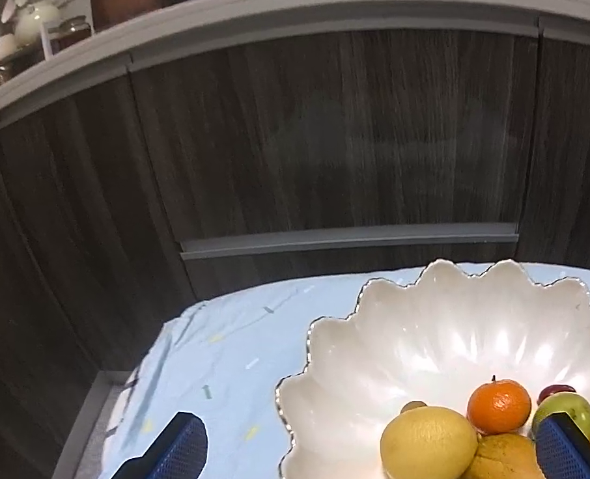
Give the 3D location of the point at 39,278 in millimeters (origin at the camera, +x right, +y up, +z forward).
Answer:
(-585, -60, 771)

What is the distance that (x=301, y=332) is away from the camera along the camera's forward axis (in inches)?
14.82

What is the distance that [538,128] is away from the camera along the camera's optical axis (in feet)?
1.617

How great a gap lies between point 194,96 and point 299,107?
0.157 metres

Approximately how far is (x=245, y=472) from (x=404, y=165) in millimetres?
462

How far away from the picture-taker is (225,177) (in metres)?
0.618

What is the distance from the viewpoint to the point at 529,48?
0.438 metres

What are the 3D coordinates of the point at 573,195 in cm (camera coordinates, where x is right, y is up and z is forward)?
(44.1, 8.9, 53.2)

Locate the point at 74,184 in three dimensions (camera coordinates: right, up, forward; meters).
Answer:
(-0.408, 0.114, 0.654)

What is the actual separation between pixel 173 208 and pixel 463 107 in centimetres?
47.8

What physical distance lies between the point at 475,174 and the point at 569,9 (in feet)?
0.965

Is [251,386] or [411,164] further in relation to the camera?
[411,164]

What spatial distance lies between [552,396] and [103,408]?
105.2cm

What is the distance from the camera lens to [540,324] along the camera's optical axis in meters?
0.287

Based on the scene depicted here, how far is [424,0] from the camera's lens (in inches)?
16.69

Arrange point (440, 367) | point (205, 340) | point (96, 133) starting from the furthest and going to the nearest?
point (96, 133) > point (205, 340) > point (440, 367)

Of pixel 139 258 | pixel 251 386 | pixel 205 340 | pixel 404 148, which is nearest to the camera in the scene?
pixel 251 386

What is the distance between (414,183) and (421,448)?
444mm

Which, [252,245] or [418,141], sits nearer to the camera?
[418,141]

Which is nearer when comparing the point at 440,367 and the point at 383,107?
the point at 440,367

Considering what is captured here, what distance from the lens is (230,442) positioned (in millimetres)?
281

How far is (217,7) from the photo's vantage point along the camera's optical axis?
0.461 meters

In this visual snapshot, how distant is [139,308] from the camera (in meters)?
0.792
